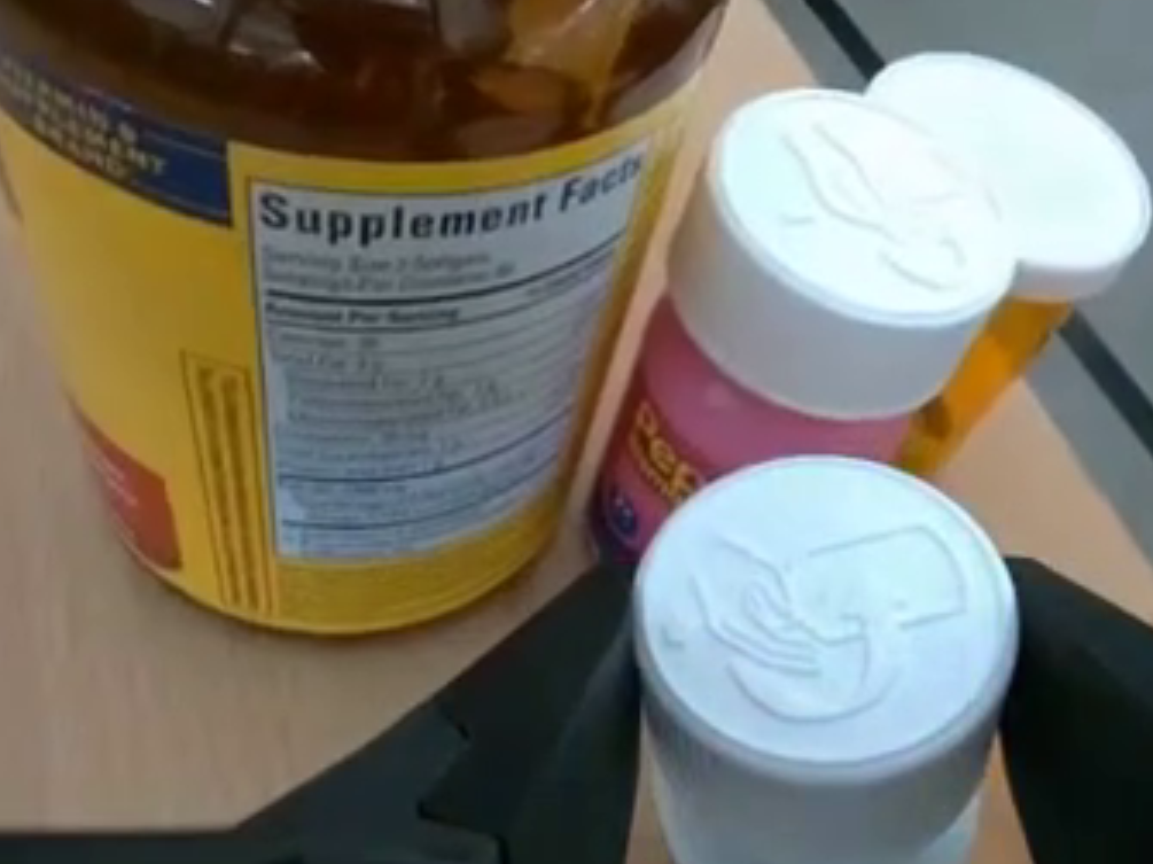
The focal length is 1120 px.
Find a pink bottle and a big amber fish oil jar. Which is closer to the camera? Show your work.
Pink bottle: pixel (844, 256), depth ≈ 12.4 cm
Big amber fish oil jar: pixel (339, 5), depth ≈ 8.2 cm
Depths: 8.2 < 12.4
Answer: big amber fish oil jar
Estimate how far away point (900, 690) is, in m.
0.086
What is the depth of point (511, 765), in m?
0.066
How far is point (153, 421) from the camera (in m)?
0.121
